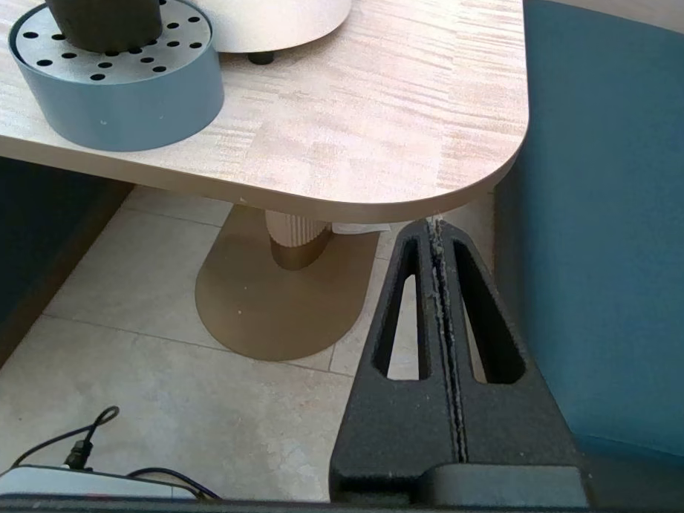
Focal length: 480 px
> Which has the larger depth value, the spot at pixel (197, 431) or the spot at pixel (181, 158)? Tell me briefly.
The spot at pixel (197, 431) is farther.
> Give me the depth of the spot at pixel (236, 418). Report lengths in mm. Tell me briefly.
The spot at pixel (236, 418) sits about 943 millimetres away.
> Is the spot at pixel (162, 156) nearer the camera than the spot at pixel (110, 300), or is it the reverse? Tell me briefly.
The spot at pixel (162, 156) is nearer.
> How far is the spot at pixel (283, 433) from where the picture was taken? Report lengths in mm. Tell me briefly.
Its depth is about 929 millimetres.
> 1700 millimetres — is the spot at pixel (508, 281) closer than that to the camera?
yes
